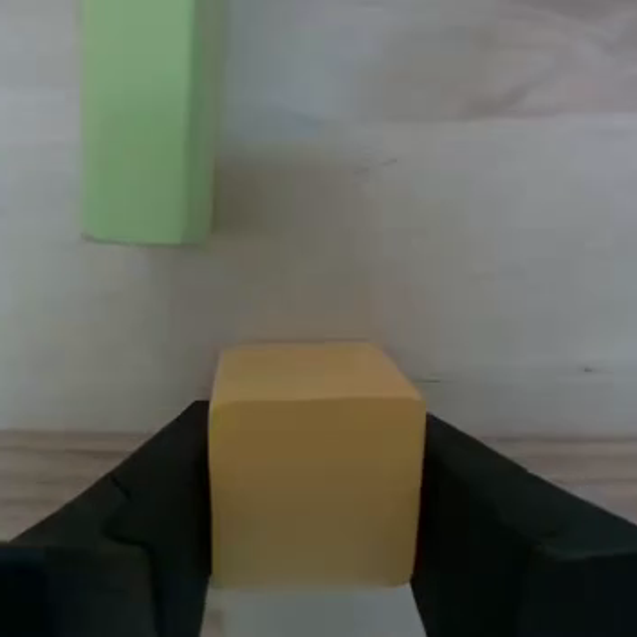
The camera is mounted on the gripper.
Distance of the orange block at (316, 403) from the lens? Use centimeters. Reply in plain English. 7.8 cm or so.
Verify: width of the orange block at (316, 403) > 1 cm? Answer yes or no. Yes
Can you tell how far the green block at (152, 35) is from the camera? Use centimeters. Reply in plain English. Looks like 6.8 cm.
